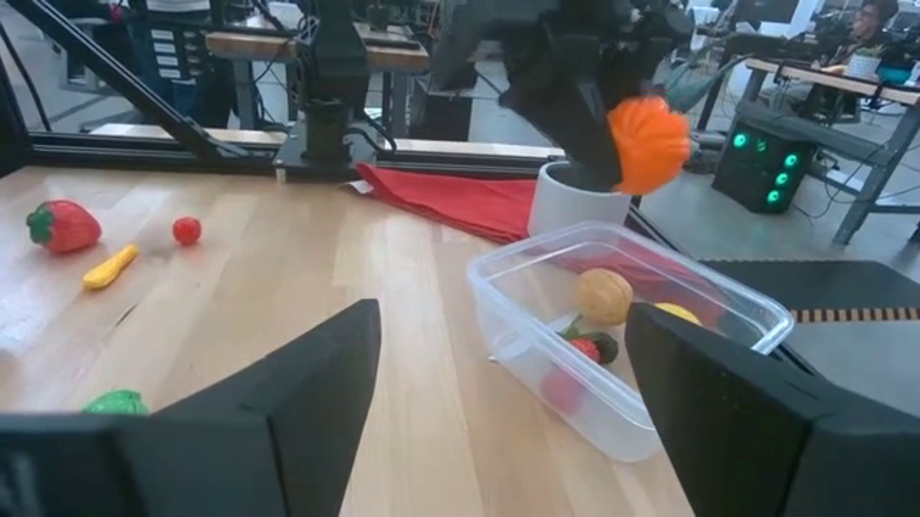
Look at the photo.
- Would a person facing the camera need to reach to their left to get the strawberry seen at (63, 224)?
- no
- If arms enter from the left and right edges of the photo and the nearer arm always does the grasp, should the left arm take the strawberry seen at (63, 224)?
- yes
